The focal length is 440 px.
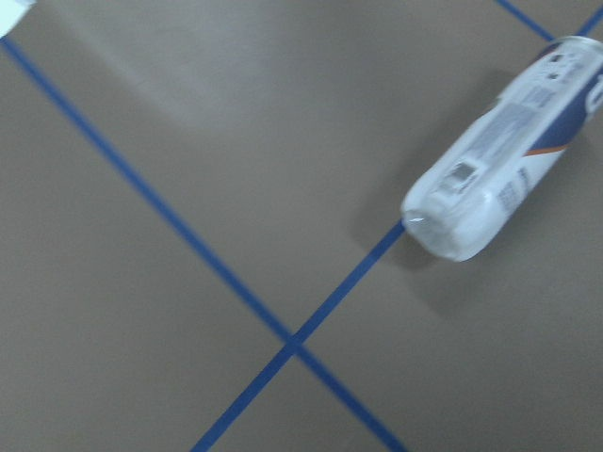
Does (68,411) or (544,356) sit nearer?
(68,411)

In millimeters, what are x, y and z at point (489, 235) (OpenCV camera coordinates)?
(149, 6, 347)

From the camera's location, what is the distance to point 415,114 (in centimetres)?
42.1

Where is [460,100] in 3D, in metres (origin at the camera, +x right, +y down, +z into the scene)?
(0.156, -0.125, 0.429)

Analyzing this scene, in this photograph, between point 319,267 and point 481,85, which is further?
point 481,85

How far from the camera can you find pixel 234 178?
38.9 centimetres

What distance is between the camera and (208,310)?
14.05 inches

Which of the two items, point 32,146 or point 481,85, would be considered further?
point 481,85

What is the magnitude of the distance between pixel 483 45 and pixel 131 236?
0.391 m

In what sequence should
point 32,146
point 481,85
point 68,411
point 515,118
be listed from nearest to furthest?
point 68,411, point 515,118, point 32,146, point 481,85

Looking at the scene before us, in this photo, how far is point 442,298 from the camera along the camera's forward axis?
37.7cm

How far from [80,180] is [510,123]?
14.22 inches

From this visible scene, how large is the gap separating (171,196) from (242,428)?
0.199 meters

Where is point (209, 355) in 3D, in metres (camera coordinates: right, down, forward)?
(-0.073, 0.101, 0.347)

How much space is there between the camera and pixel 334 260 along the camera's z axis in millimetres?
377

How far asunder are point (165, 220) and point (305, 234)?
0.396ft

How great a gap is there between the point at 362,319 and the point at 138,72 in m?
0.304

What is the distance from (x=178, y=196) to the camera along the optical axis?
380mm

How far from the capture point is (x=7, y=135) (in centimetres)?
38.1

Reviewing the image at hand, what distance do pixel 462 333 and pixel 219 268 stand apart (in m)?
0.212

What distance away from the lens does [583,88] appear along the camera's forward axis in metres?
0.359

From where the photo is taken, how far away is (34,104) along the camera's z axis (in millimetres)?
390

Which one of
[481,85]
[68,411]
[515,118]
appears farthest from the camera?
[481,85]
